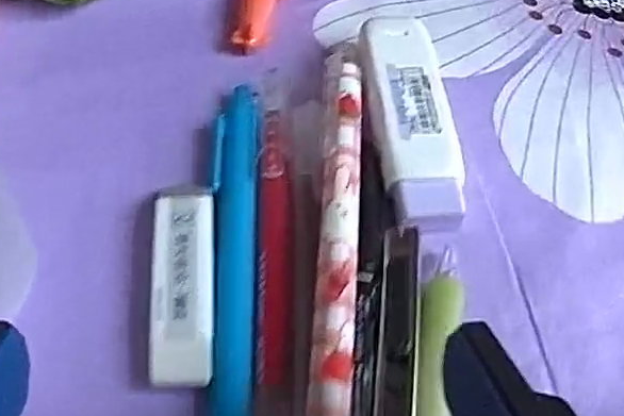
Q: Which image half, right or left, should the arm drop a lid in so it shares a side with the small white eraser at (183,290)? Format: JSON
A: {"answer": "left"}
Q: If a detector's box slid from the blue pen at (233,306) onto the white-and-lilac correction tape at (412,126) by mistake, did it slide left or right? Format: JSON
A: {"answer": "right"}
Q: Sweeping your eyes across this photo in one direction, from which side, left or right, should you start so that the blue pen at (233,306) is seen before the white-and-lilac correction tape at (412,126)? Format: JSON
A: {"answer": "left"}
Q: From the camera, which is not to the left of the other, the red-and-white patterned pen at (338,253) or the small white eraser at (183,290)? Format: JSON
A: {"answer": "the red-and-white patterned pen"}
